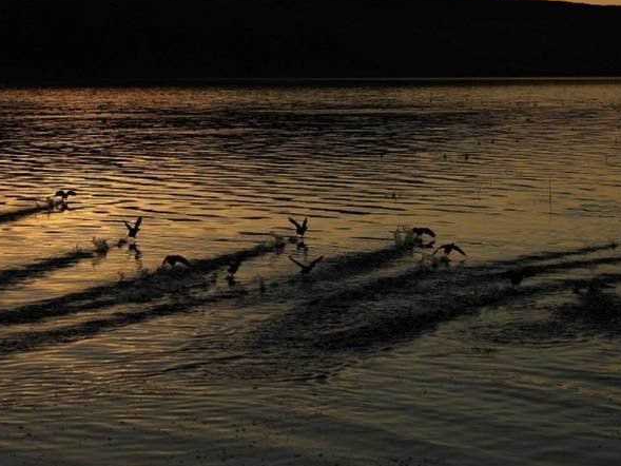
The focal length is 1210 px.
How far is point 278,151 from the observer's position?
61512mm

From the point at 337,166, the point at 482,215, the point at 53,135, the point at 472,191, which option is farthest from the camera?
the point at 53,135

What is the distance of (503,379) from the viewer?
55.4 feet

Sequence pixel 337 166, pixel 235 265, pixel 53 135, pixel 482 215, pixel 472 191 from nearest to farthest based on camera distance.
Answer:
1. pixel 235 265
2. pixel 482 215
3. pixel 472 191
4. pixel 337 166
5. pixel 53 135

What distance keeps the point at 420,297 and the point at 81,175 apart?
3014 cm

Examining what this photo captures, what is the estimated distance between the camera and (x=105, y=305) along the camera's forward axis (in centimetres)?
2186

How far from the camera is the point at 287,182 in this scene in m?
45.5

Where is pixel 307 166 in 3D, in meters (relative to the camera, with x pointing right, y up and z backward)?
(-0.14, 2.94, -53.16)

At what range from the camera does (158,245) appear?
29.2 metres

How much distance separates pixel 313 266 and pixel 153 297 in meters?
4.22

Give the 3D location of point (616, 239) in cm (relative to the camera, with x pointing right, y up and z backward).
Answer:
(764, -17, -2998)

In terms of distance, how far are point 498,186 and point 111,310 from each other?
24953 millimetres

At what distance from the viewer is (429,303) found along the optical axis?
71.8ft

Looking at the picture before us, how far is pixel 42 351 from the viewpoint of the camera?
18.3 metres

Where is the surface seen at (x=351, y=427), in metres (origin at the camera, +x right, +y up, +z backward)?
(0.50, -2.35, -14.67)

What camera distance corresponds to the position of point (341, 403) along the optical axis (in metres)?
15.6

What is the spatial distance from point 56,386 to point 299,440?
13.2 feet

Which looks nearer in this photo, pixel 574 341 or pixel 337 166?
pixel 574 341

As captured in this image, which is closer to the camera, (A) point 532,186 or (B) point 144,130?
(A) point 532,186

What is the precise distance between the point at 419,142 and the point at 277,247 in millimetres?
40156

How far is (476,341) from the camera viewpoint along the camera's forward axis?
19093 mm

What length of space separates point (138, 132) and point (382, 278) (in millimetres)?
54890
